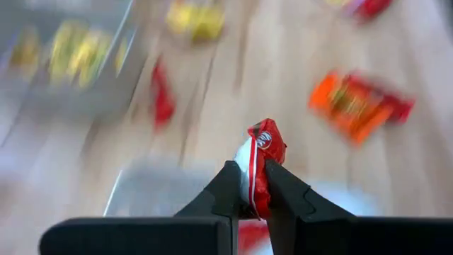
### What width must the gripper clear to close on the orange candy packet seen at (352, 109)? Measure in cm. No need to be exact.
6 centimetres

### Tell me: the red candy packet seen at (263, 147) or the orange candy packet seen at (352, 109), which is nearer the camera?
The red candy packet

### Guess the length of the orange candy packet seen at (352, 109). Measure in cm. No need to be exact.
8 centimetres

